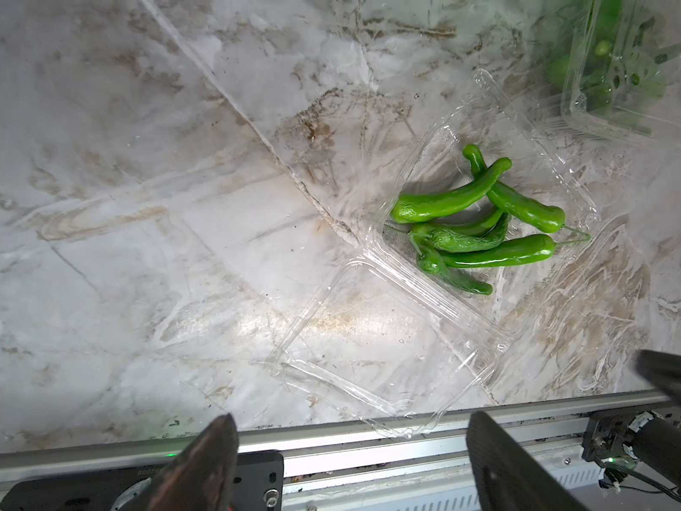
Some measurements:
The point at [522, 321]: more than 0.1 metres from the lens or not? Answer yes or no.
Yes.

